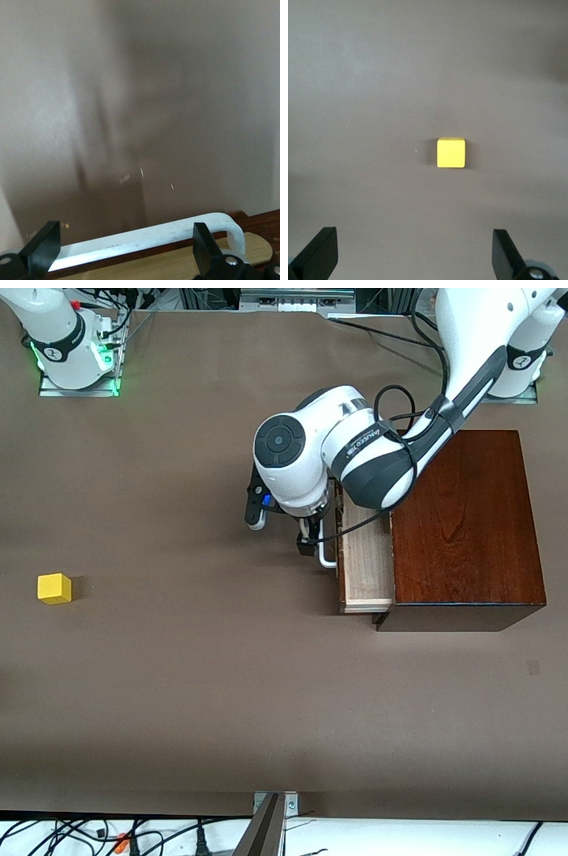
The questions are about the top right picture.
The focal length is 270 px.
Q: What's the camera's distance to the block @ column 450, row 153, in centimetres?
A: 47.9 centimetres
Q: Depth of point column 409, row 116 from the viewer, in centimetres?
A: 52.3 centimetres
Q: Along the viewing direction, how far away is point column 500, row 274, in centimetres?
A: 12.8 centimetres
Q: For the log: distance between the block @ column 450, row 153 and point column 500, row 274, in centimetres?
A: 35.4 centimetres
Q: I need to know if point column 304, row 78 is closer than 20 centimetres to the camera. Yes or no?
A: no
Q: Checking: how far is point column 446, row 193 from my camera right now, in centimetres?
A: 53.4 centimetres
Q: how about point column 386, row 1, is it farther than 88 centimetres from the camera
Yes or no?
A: no
